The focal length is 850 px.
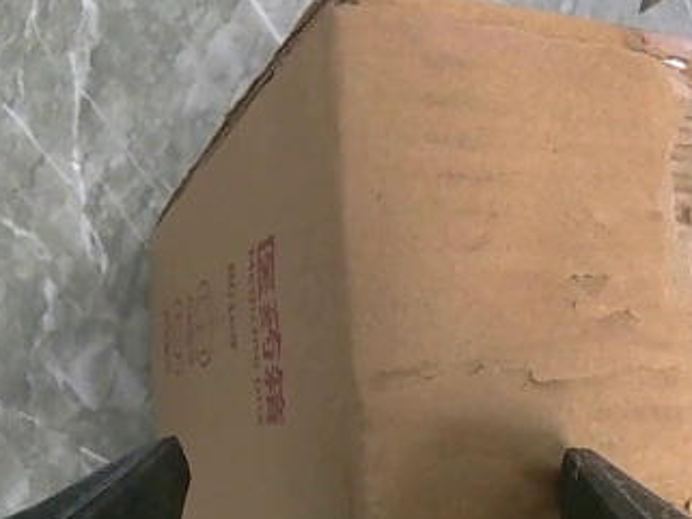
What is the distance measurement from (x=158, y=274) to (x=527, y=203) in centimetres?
16.3

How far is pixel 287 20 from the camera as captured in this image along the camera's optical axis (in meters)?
0.358

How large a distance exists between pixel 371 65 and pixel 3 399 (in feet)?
0.650

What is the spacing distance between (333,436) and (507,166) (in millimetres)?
57

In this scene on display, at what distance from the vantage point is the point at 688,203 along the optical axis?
170mm

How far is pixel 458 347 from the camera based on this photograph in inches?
5.60

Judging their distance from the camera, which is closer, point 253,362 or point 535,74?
point 535,74

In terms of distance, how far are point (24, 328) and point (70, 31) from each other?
0.109m

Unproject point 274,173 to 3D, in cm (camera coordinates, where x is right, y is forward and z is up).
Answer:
(-1.4, 17.0, 1.6)

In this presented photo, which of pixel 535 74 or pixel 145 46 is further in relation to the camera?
pixel 145 46

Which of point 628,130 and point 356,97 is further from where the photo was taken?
point 628,130

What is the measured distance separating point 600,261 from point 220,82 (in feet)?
0.712

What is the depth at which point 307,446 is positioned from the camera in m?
0.151

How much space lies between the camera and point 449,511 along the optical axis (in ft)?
0.443

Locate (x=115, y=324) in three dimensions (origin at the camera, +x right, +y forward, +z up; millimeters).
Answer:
(-81, 304, -24)

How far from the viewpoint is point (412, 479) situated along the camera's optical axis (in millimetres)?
134

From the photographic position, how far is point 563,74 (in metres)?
0.163

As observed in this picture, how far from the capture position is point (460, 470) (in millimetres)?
137

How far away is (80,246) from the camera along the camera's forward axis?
30.5 cm

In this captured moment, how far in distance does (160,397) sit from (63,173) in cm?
8.9

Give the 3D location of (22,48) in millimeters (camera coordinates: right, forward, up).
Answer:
(-112, 312, 73)

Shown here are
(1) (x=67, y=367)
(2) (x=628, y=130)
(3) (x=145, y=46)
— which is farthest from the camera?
(3) (x=145, y=46)

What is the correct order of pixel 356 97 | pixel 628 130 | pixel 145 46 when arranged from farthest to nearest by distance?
pixel 145 46
pixel 628 130
pixel 356 97
